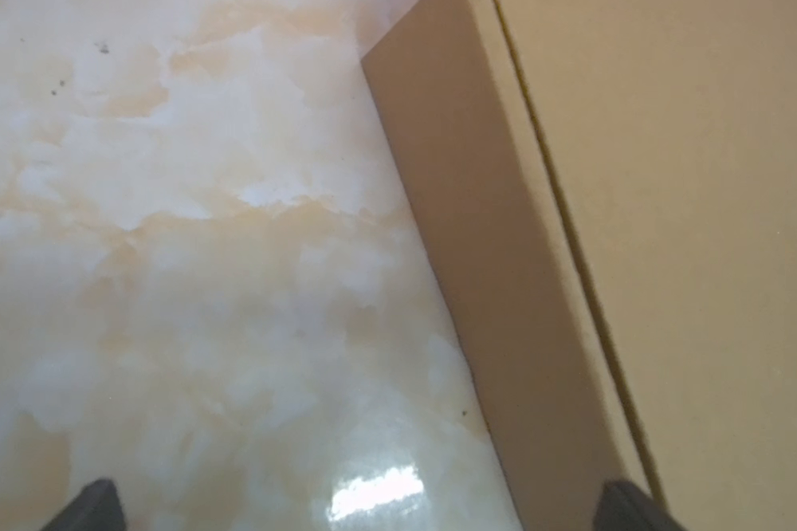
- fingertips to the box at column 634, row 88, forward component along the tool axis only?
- roughly 5.5 cm
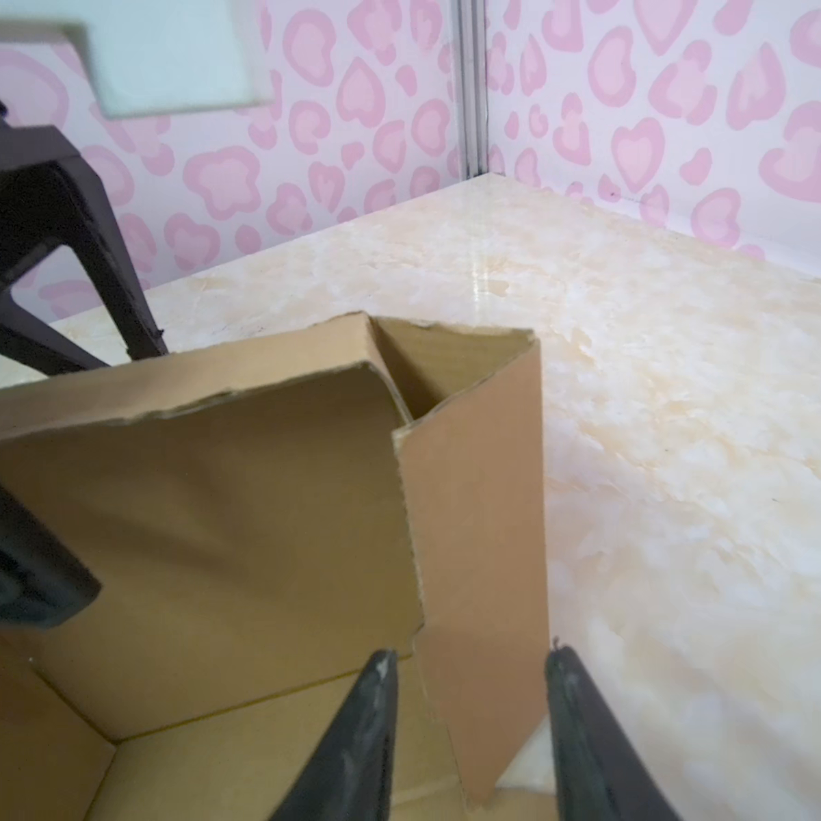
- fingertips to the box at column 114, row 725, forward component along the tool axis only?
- roughly 4.5 cm
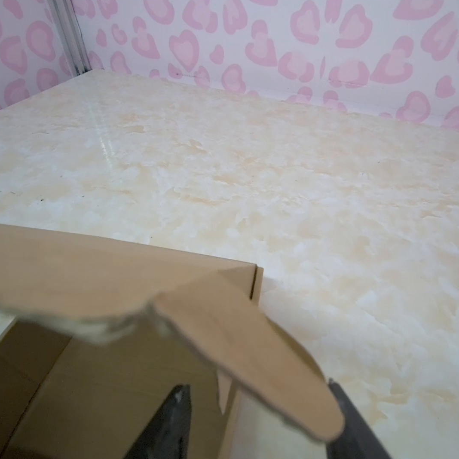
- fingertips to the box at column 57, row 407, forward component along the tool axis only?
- roughly 6.5 cm
